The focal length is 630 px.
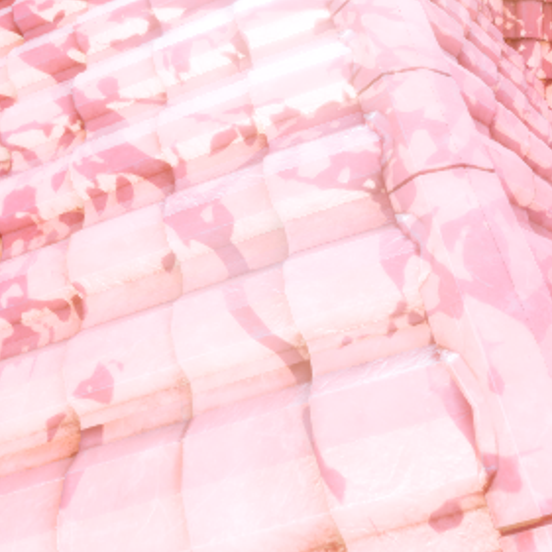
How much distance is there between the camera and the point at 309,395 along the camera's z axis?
1760 millimetres

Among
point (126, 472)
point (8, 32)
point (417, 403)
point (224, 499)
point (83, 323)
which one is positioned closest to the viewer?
point (417, 403)

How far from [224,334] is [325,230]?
16.9 inches

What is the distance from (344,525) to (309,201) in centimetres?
87

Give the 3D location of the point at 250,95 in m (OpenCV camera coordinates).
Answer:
(-0.09, -0.64, 2.15)

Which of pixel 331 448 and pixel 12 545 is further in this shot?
pixel 12 545

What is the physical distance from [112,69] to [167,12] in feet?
1.17

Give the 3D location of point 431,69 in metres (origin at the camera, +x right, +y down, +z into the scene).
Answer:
(0.52, -0.68, 1.98)

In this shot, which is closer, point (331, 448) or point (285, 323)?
point (331, 448)

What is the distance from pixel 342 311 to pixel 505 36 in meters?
3.23

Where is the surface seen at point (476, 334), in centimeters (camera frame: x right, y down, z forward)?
(50, 13, 161)

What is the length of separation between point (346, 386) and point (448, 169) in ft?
2.18

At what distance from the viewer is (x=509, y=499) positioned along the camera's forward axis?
1.51m

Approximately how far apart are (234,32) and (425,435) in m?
1.59

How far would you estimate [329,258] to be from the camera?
186cm

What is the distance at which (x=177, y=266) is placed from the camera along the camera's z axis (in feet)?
7.09

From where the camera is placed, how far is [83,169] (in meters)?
2.38

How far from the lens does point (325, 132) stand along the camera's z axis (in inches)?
82.2

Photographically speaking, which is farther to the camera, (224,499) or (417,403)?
(224,499)

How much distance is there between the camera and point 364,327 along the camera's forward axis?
182 centimetres

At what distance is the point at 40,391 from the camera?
2.14m

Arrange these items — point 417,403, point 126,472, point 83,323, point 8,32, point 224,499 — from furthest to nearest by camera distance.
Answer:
1. point 8,32
2. point 83,323
3. point 126,472
4. point 224,499
5. point 417,403

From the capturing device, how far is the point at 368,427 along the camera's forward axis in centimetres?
166
